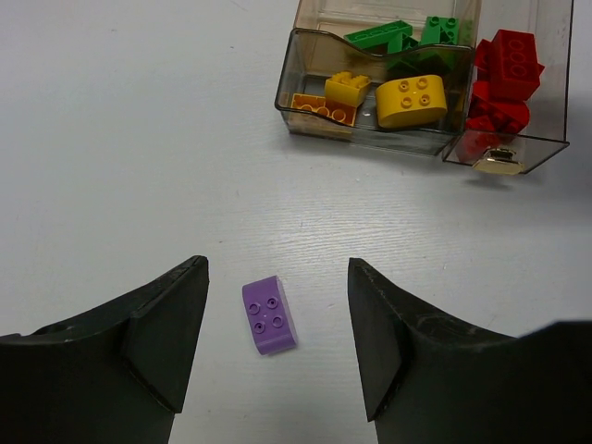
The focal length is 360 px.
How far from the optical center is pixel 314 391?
0.320 meters

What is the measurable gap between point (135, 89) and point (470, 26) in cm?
35.3

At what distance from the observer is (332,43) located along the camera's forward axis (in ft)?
1.096

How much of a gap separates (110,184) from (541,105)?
0.436 meters

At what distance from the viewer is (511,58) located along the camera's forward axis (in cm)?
31.9

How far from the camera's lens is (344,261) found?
1.127 feet

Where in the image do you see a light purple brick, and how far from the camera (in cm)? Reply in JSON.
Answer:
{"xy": [270, 314], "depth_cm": 30.1}

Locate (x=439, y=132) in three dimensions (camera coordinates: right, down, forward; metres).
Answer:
(0.127, -0.078, 0.303)

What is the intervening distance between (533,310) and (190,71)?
423 millimetres

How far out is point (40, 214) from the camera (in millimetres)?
393

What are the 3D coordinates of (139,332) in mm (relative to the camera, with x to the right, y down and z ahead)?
(-35, 25, 84)

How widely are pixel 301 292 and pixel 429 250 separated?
12.6 centimetres

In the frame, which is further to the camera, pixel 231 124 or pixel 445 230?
pixel 231 124

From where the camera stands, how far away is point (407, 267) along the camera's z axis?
0.335 m

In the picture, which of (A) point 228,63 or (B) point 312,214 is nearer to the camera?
(B) point 312,214

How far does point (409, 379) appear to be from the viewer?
74mm

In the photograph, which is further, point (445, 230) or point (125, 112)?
point (125, 112)

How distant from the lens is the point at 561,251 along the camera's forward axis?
12.72 inches
